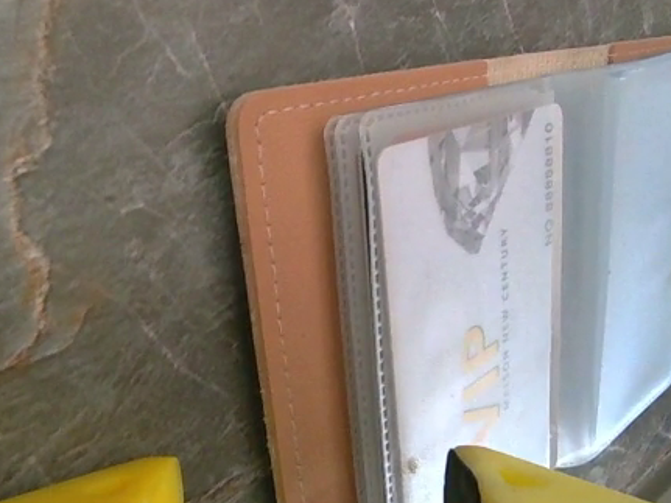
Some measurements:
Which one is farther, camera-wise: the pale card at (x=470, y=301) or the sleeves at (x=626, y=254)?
sleeves
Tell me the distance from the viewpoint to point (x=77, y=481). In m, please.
0.078
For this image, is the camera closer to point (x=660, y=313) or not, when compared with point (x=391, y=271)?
No
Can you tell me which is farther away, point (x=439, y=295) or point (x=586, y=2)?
point (x=586, y=2)
